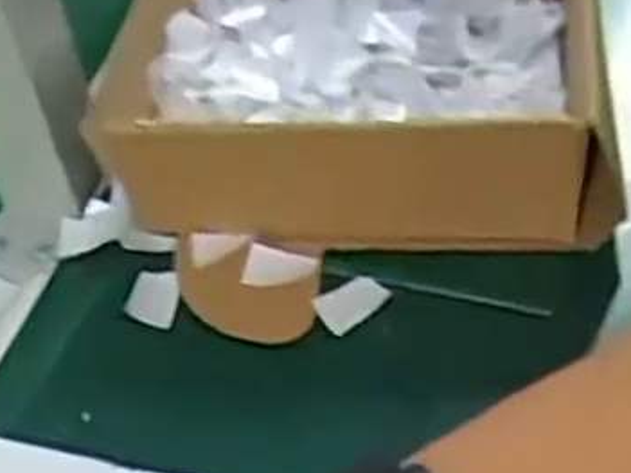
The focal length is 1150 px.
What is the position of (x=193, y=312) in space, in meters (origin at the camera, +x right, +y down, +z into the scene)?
(-0.052, 0.032, 0.491)

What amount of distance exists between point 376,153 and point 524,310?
91 mm

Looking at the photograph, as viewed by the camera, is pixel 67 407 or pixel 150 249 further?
pixel 150 249

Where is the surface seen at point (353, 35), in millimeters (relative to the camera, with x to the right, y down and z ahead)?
(20, -104, 594)

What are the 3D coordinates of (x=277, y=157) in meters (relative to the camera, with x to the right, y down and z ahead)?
(-0.015, -0.033, 0.474)

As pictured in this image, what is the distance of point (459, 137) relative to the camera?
1.485 feet

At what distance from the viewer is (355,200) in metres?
0.489

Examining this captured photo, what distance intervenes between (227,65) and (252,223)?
0.287 ft

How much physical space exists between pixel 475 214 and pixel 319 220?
6.8 cm

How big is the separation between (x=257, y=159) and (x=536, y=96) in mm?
147

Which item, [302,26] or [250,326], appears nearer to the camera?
[250,326]

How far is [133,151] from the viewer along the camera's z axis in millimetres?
479

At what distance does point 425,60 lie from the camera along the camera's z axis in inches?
22.48

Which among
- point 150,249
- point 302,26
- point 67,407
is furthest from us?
point 302,26

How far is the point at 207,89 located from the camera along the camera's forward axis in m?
0.544

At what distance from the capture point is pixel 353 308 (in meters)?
0.494

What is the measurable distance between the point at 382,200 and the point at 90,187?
0.458ft

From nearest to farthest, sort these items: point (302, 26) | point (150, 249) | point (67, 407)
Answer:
1. point (67, 407)
2. point (150, 249)
3. point (302, 26)

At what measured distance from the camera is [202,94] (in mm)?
544

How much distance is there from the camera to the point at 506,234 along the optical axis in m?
0.492

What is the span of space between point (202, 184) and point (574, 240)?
16.1cm

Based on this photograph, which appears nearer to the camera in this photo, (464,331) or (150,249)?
(464,331)

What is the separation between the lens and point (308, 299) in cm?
49.2
